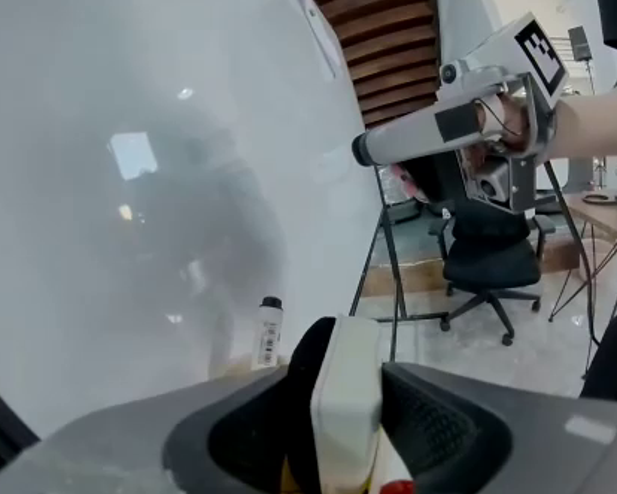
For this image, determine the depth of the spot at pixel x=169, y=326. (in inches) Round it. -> About 5 inches.
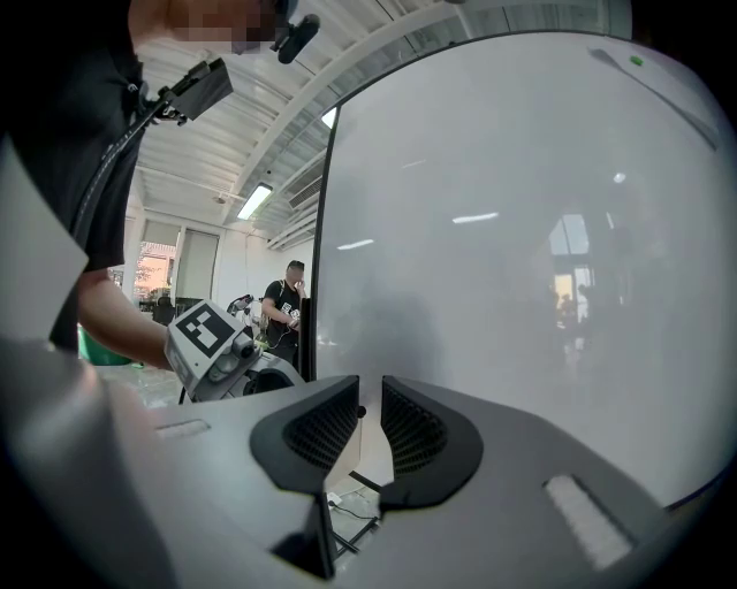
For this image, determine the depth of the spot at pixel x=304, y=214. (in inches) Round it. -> About 101 inches.
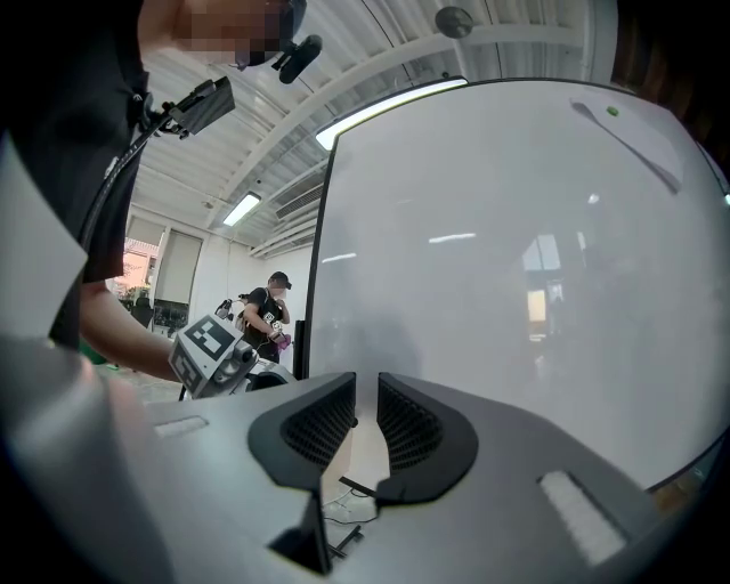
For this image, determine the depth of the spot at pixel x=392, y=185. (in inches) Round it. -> About 12 inches.
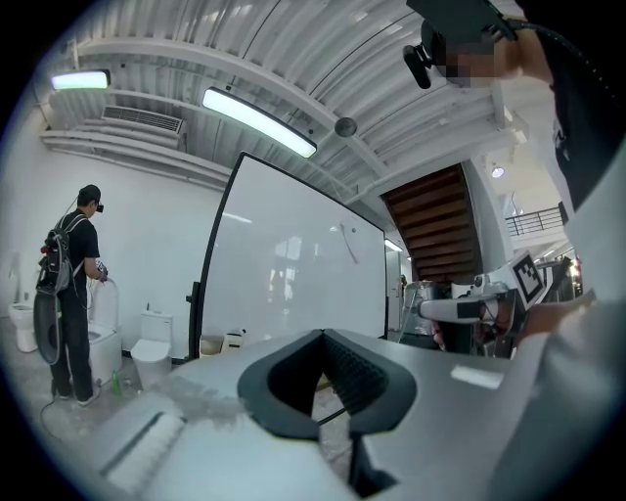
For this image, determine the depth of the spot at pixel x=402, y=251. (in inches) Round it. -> About 142 inches.
